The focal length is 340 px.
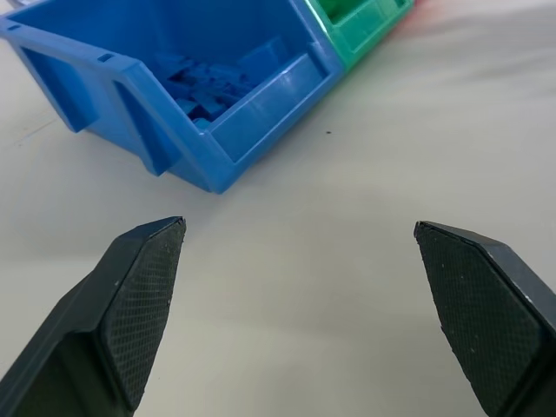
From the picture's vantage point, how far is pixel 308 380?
4.37 inches

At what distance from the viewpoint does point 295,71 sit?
0.189 metres

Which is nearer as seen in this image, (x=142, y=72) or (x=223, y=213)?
(x=142, y=72)

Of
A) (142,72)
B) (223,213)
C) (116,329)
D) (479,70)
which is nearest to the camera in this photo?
(116,329)

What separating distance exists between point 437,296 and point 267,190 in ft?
0.395

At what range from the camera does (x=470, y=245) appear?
7.5cm

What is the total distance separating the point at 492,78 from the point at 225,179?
0.204 metres

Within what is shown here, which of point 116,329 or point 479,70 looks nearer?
point 116,329

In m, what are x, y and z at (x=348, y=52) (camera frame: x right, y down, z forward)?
(0.045, -0.100, 0.217)

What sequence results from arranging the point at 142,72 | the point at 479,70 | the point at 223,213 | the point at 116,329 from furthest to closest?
the point at 479,70 > the point at 223,213 > the point at 142,72 > the point at 116,329

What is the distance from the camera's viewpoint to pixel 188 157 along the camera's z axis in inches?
6.24

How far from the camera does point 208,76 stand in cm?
24.9

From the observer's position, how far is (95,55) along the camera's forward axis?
0.527 ft

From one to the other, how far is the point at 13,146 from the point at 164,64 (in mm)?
135

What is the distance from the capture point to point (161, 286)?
81mm

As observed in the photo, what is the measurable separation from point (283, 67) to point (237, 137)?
0.051 meters

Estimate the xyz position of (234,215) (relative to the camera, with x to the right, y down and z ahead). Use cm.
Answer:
(-2.3, 0.3, 18.6)

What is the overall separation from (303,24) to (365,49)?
0.057 m

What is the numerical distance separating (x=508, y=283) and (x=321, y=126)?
17.7 cm

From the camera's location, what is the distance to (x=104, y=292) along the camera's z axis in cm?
6.2

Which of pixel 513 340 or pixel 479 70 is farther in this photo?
pixel 479 70

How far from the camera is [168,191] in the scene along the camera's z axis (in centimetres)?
20.6

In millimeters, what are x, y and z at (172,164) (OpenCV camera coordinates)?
(-58, -25, 188)
